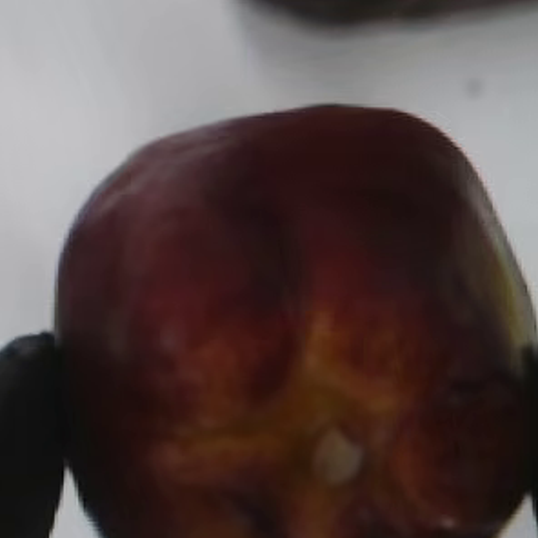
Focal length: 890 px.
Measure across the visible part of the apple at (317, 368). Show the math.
Physical size: about 5.6 cm
Edges: (66, 368), (526, 368)
Apparent size = 526 - 66 = 460 px
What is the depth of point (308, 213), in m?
0.103
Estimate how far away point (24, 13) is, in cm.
30.3
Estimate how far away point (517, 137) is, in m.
0.337
